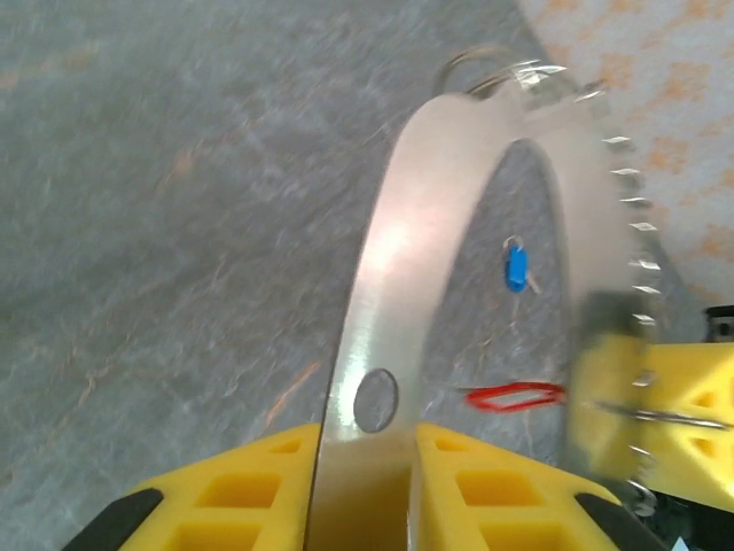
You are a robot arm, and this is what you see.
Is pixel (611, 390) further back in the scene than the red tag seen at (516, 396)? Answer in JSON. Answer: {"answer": false}
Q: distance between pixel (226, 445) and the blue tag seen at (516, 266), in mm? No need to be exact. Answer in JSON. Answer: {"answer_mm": 309}
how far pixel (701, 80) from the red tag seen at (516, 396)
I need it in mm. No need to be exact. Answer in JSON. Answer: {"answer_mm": 507}
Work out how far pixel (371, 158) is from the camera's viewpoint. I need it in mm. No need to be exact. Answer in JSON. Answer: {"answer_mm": 405}
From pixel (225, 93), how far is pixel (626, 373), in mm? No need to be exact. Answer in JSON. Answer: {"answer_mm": 337}
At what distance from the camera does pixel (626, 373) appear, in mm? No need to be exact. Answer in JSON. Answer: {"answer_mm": 140}
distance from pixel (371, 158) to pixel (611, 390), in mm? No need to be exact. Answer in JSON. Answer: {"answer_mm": 310}
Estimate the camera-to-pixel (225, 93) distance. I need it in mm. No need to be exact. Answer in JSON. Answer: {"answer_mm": 355}
